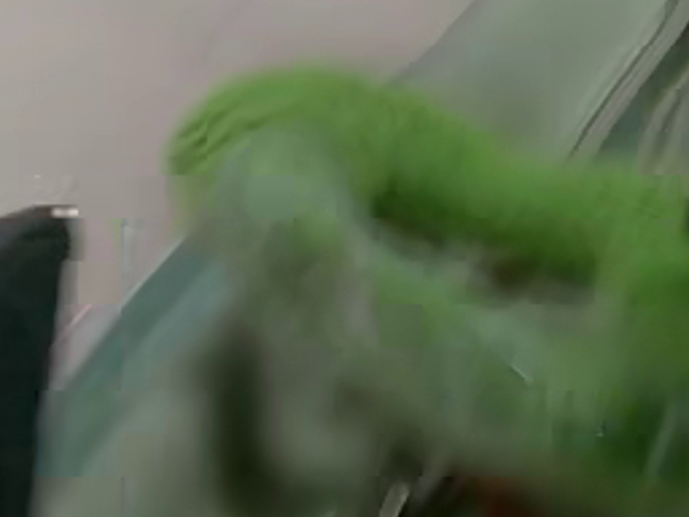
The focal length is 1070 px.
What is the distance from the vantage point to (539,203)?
0.128 metres

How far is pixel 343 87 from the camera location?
0.135 metres

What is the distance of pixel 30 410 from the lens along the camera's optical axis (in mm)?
84

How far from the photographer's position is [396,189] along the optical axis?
0.437ft

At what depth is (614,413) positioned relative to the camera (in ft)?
0.340

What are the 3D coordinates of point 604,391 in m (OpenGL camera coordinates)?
(0.025, -0.013, -0.105)

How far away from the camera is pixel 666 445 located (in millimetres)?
101

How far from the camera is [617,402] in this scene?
0.104 m

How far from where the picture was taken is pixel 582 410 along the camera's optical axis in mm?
106

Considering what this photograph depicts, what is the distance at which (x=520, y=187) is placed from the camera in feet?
0.427
